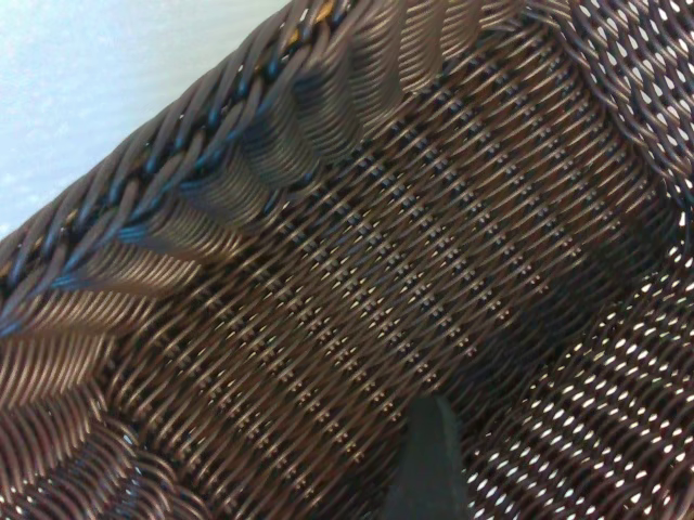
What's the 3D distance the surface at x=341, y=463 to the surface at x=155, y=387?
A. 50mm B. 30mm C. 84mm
C

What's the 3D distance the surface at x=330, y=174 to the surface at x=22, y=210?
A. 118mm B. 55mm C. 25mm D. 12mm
A

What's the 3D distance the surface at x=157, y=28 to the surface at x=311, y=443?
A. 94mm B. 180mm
B

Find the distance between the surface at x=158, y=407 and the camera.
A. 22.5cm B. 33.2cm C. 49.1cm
A

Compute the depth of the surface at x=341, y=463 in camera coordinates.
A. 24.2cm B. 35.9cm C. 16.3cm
A

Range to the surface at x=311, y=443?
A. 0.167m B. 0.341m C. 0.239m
C

